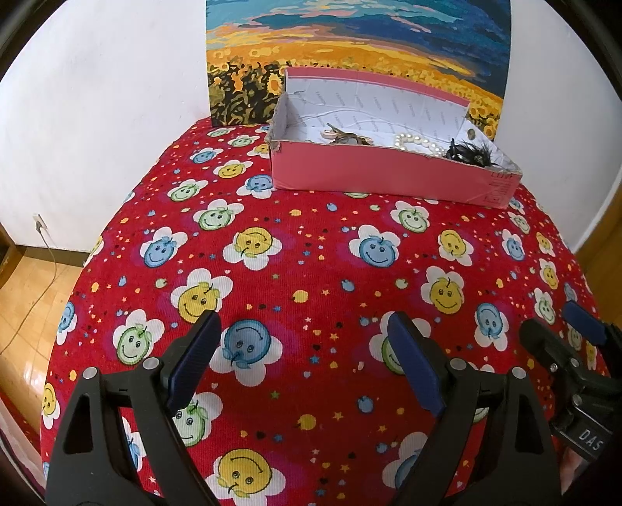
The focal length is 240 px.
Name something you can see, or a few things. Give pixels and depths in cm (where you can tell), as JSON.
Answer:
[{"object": "metal trinket", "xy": [346, 137], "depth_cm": 23.1}, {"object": "white pearl string", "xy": [418, 139]}, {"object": "pink cardboard box", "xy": [373, 171], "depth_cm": 19.0}, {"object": "sunflower painting", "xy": [350, 46], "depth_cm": 24.2}]

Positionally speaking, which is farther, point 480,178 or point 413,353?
point 480,178

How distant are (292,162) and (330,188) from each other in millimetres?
43

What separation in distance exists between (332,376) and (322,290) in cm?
5.4

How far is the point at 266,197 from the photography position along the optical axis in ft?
0.671

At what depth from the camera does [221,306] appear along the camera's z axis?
138mm

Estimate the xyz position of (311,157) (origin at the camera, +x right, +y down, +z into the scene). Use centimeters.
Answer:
(0.6, -7.4, 18.2)

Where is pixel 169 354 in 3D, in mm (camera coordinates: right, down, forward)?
(-49, 38, 72)

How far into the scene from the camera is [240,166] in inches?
9.33

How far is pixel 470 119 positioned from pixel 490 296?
0.331 metres

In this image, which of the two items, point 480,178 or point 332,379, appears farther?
point 480,178

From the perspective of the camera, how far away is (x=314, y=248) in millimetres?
169

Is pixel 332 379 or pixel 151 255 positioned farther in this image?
pixel 151 255

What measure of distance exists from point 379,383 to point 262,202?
0.162 meters

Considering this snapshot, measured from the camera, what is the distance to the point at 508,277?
15.2cm

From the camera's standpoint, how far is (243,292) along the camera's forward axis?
145mm

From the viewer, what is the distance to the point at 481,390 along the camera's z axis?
0.053 m

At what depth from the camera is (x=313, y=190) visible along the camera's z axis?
0.210 m
